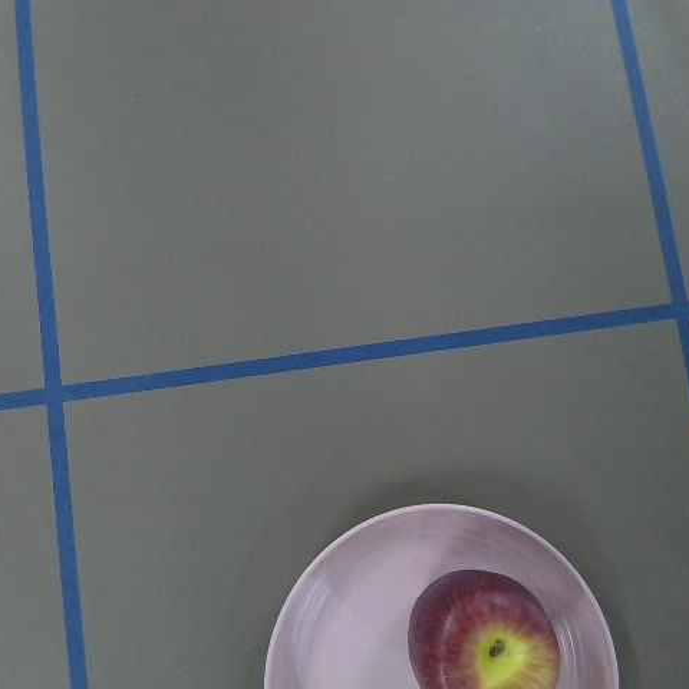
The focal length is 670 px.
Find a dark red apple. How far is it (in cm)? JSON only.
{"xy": [478, 630], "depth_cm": 33.2}
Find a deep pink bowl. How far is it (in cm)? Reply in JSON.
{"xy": [339, 638], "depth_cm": 39.4}
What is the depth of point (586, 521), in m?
0.412
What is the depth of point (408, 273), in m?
0.429
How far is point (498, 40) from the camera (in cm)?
45.1
